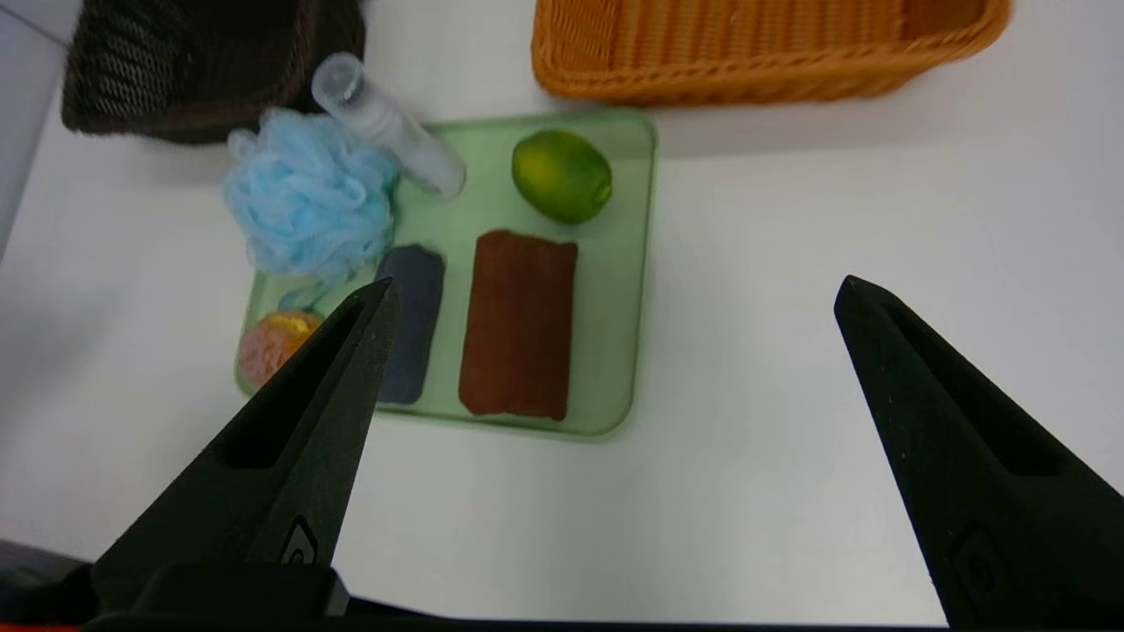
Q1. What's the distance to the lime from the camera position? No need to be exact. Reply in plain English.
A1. That's 41 cm.

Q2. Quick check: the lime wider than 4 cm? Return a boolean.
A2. True

